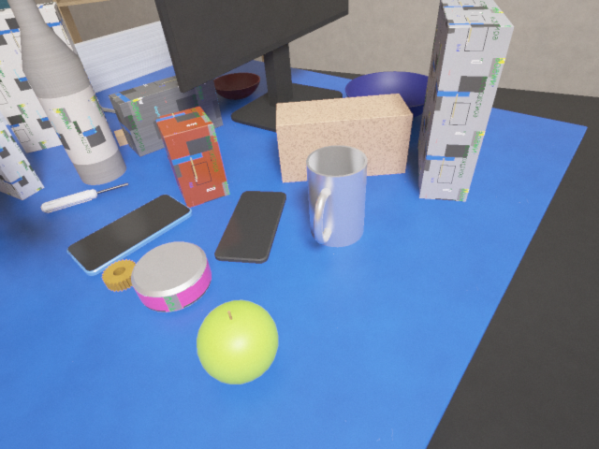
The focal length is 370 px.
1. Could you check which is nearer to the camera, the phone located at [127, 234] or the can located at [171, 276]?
The can.
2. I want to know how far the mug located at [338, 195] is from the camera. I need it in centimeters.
42.1 centimetres.
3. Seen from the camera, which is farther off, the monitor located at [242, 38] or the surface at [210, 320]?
The monitor located at [242, 38].
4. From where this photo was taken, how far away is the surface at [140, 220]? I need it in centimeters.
53.3 centimetres.
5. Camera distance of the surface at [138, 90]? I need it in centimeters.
67.2 centimetres.
